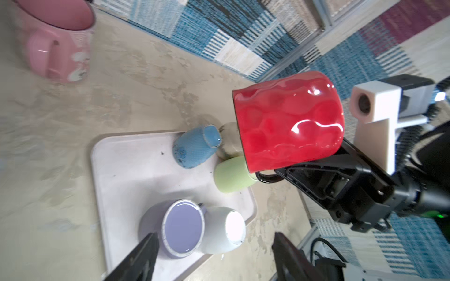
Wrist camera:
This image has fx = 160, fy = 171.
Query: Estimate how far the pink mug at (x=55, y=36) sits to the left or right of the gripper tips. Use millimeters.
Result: 209 millimeters left
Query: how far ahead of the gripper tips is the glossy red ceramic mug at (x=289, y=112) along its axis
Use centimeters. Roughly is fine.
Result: About 6 centimeters
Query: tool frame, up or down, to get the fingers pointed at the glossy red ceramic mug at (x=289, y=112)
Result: Up
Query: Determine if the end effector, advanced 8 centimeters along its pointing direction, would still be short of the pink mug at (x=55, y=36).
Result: Yes
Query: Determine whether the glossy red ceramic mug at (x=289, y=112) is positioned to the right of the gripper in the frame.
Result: Yes
